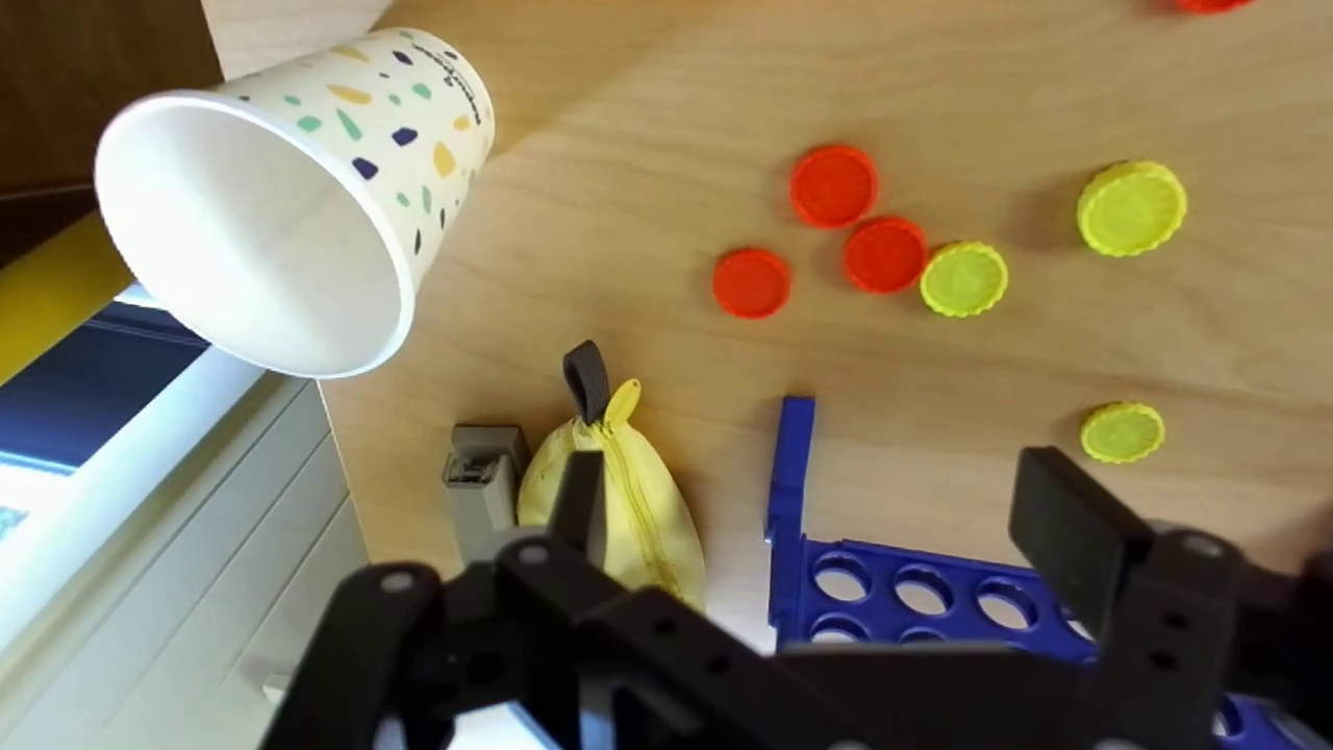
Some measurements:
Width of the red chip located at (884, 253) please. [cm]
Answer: about 3.2 cm
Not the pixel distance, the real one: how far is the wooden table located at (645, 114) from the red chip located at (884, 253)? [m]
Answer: about 0.106 m
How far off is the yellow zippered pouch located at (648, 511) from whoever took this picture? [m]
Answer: about 0.383 m
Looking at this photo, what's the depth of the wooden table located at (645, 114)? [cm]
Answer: about 28.3 cm
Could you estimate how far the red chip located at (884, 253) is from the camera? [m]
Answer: about 0.298 m
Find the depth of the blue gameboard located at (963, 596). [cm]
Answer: about 33.2 cm
